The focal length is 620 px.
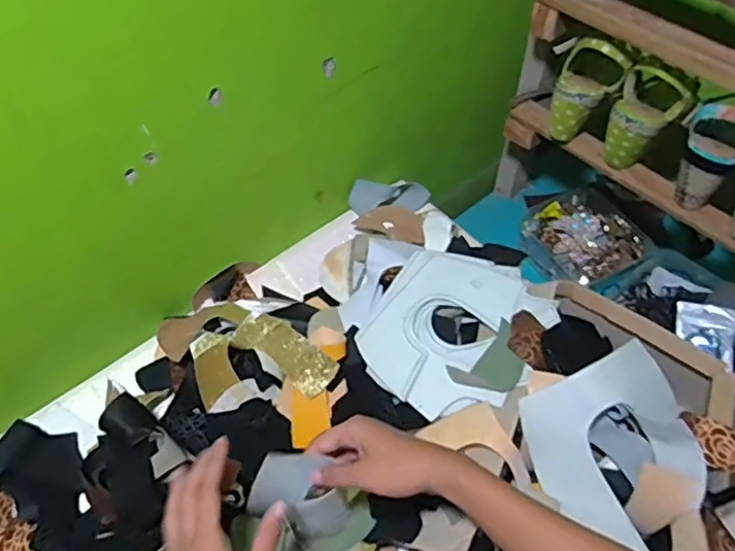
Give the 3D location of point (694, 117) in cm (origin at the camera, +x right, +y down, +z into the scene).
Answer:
(39.9, -19.6, 76.0)

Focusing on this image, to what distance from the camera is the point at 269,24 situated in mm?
624

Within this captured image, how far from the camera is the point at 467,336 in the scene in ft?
2.498

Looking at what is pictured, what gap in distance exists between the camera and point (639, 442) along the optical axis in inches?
25.14

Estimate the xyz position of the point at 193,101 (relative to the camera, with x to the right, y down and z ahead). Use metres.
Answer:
(-0.184, -0.184, 0.628)

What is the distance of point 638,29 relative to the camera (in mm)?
708

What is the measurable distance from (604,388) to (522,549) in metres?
0.222

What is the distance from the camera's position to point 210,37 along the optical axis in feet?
1.933

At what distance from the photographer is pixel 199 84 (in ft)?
2.038

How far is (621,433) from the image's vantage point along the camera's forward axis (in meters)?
0.648

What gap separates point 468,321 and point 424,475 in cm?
27.7

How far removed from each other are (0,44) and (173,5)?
0.490 feet

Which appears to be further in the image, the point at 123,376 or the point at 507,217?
the point at 507,217

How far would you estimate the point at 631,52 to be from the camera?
2.508 ft

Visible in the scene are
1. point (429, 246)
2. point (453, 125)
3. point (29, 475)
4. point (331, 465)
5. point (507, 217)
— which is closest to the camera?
point (331, 465)

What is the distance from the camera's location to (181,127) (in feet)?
2.094

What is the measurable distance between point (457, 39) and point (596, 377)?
1.650 ft

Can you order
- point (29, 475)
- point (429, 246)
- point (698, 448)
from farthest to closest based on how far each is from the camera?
point (429, 246) → point (29, 475) → point (698, 448)

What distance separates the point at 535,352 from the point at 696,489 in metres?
0.178

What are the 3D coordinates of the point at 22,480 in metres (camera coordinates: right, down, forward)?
(-0.369, 0.215, 0.675)

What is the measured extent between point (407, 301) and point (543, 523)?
333mm

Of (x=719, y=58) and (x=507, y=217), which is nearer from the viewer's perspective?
(x=719, y=58)

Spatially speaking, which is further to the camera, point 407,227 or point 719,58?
point 407,227
